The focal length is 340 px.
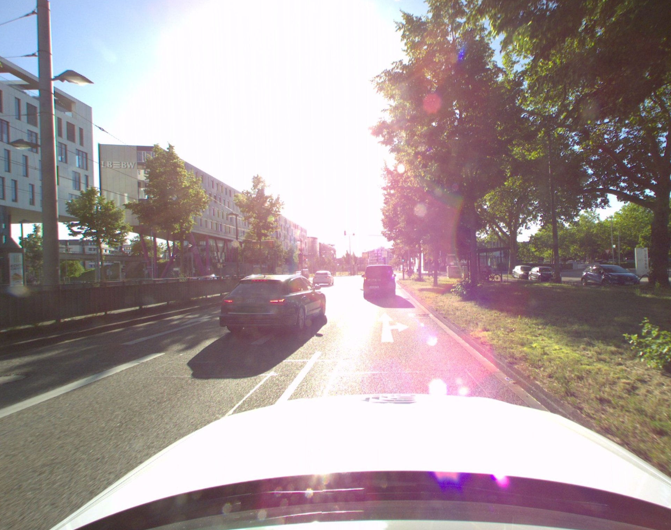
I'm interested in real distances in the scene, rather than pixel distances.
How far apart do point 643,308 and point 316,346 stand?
29.3ft

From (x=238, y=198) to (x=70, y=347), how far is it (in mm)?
17917

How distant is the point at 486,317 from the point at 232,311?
648cm

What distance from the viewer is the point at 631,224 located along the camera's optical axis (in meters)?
61.3

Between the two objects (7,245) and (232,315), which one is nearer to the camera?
(232,315)

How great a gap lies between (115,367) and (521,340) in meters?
7.15

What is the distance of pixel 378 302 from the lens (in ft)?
53.3

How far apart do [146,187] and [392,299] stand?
12066 millimetres

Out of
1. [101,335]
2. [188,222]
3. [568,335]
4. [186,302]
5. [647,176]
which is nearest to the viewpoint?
[568,335]

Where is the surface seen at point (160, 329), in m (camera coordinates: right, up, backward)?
(-4.79, -1.78, -10.34)

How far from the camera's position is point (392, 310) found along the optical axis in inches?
514

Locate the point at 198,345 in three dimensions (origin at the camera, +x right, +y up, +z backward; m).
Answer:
(-2.82, -1.68, -7.73)

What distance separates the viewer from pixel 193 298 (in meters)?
15.5

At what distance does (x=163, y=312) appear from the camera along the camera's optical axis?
43.4 ft

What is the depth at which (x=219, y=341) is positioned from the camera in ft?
26.9

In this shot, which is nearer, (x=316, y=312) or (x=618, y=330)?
(x=618, y=330)

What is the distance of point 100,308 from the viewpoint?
10.7m

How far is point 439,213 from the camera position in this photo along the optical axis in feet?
63.0

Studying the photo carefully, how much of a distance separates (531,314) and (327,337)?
553 centimetres

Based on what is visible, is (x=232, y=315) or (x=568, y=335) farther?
(x=232, y=315)

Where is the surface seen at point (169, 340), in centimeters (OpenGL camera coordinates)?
(-377, -174, -860)

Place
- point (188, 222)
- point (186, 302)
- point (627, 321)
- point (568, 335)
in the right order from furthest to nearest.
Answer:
point (188, 222)
point (186, 302)
point (627, 321)
point (568, 335)

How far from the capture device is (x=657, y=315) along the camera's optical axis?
703 cm
